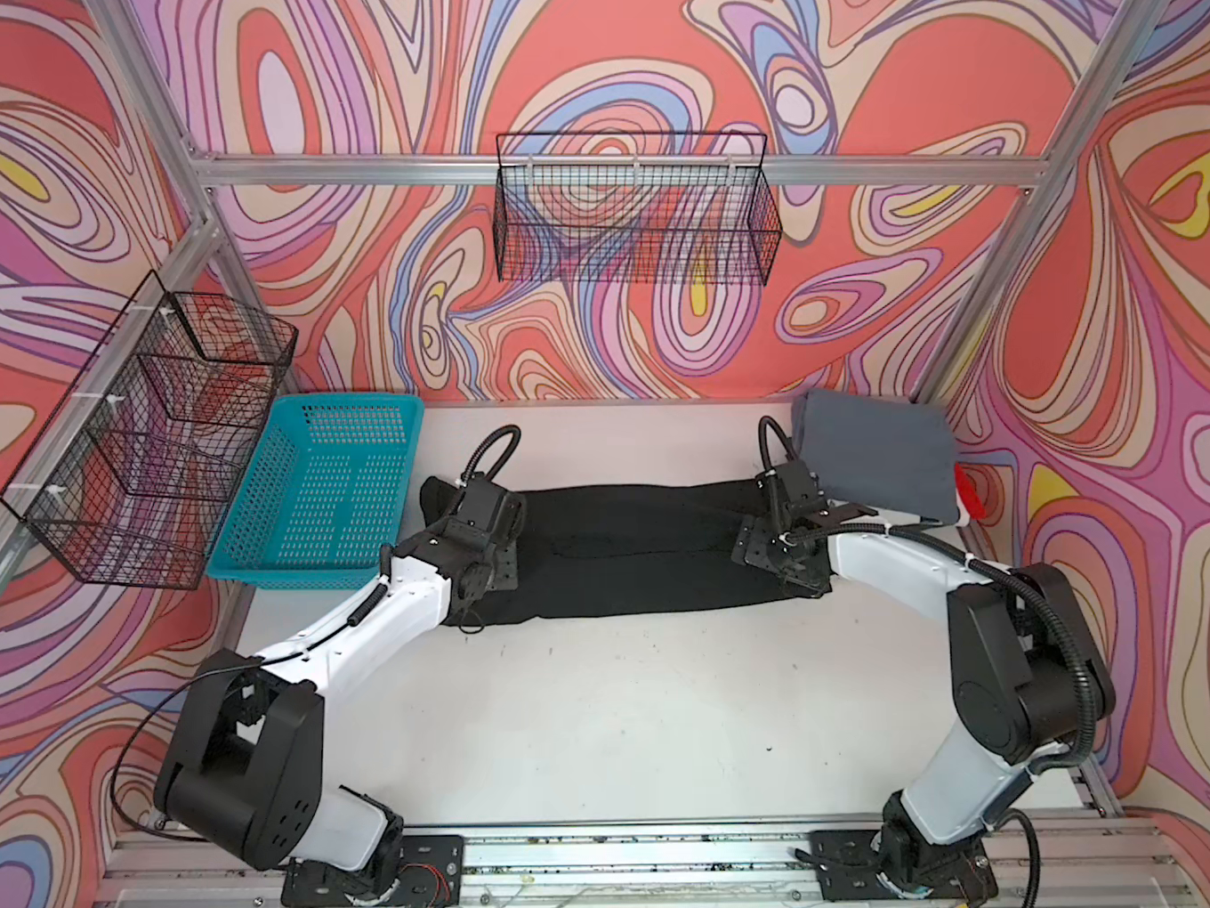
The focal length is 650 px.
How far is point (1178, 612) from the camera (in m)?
0.738
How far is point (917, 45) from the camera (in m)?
0.835
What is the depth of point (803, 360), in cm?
122.7
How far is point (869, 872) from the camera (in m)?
0.742
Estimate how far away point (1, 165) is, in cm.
63.7
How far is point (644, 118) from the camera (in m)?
0.913
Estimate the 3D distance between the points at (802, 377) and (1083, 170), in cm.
51.0
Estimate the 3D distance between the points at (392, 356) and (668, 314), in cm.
50.9
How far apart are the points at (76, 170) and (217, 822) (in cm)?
72.3
